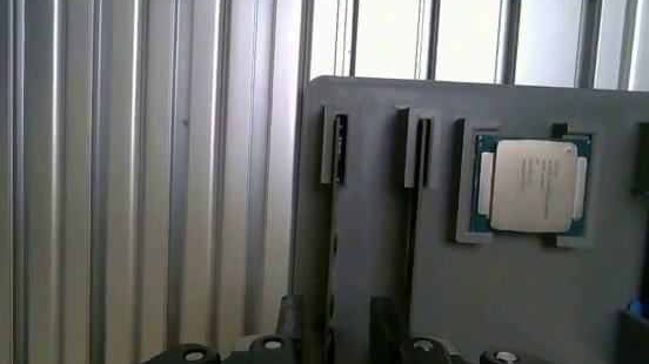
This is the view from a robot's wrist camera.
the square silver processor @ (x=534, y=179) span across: 4cm
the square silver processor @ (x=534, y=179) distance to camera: 21cm
